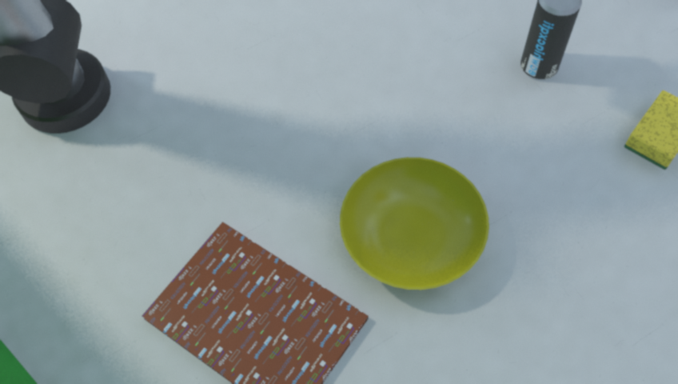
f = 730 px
What's the 3D distance the sponge at pixel <657, 132> to the book at pixel <254, 314>, in centimeters?
About 55.1 cm.
What's the 3D distance the bowl at pixel <414, 223> to the point at <241, 53>, in centimeters?
About 36.6 cm.
What's the 3D distance the point at <231, 310> to the can at pixel <548, 37>, in centimeters?
About 52.2 cm.
What's the 3D distance the point at <186, 209> to the point at <459, 222>, in centimeters?
About 34.3 cm.
What's the 3D distance the point at <85, 53> to the point at <451, 247>, in centimeters?
About 56.9 cm.
What's the distance to the book at pixel <254, 314> from the camera position, in centimeters?
Depth: 84.7 cm.
Quick one: depth of the sponge at pixel <657, 132>, in centimeters?
The depth is 92.8 cm.
distance camera the can at pixel <548, 37>
Report lengths in centimeters.
I'd estimate 93.5 cm.
